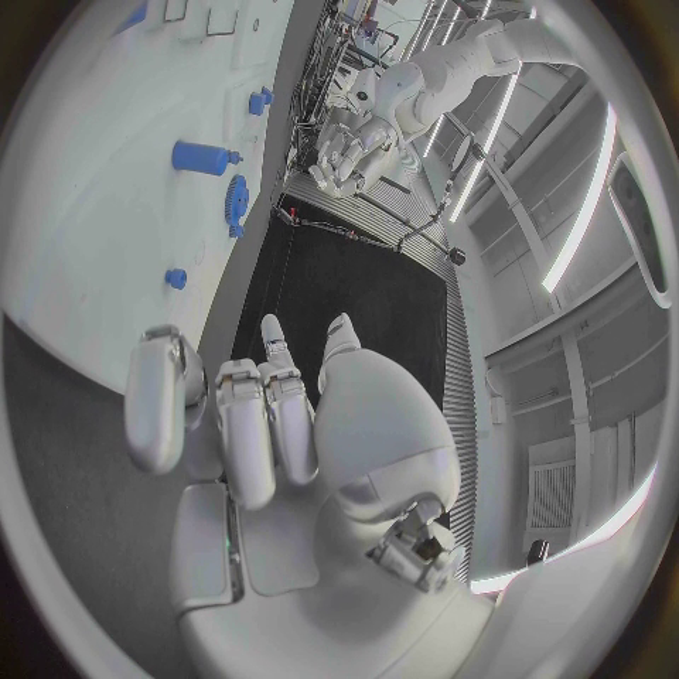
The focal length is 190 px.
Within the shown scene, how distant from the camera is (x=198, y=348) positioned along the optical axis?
0.232m

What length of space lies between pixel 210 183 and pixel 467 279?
227.1cm

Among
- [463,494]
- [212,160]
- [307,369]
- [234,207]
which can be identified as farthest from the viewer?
[463,494]

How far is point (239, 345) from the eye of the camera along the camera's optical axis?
775 millimetres

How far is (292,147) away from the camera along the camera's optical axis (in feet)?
1.995

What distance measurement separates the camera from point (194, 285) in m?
0.185

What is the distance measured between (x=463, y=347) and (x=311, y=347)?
121.8 centimetres

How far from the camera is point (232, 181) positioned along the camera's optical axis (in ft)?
0.681

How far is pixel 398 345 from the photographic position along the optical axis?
1026 millimetres

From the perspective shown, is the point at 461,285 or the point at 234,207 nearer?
the point at 234,207

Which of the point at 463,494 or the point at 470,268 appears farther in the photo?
the point at 470,268

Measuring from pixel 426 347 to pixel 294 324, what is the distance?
0.789 meters

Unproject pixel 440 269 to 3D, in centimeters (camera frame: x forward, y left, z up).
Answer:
(140.1, -88.7, 46.1)

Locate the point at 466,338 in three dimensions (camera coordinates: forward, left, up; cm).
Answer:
(135.5, -109.2, 0.1)

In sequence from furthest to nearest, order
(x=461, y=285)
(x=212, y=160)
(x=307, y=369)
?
(x=461, y=285), (x=307, y=369), (x=212, y=160)

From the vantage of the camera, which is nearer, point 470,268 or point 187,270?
point 187,270

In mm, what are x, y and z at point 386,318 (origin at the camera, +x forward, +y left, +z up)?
(1038, -296, 89)

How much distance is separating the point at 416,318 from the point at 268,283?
86.8 cm

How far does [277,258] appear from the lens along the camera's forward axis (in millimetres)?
911

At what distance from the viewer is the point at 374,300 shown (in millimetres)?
1033

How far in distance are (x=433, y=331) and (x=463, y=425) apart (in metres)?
0.625

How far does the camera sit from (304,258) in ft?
3.137

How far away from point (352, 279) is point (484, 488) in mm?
1688
